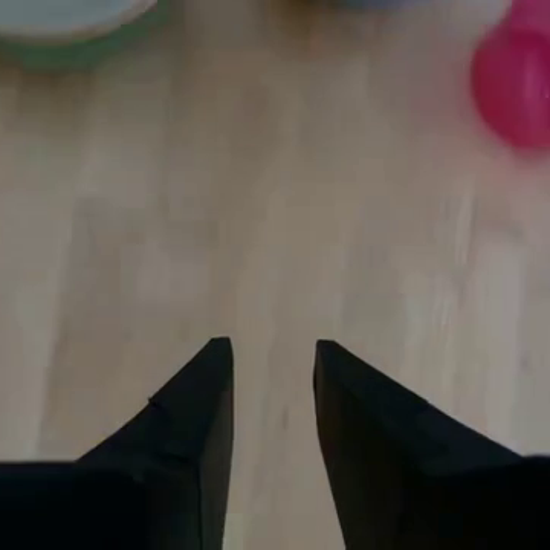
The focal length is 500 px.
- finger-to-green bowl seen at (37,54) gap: 8.6 inches
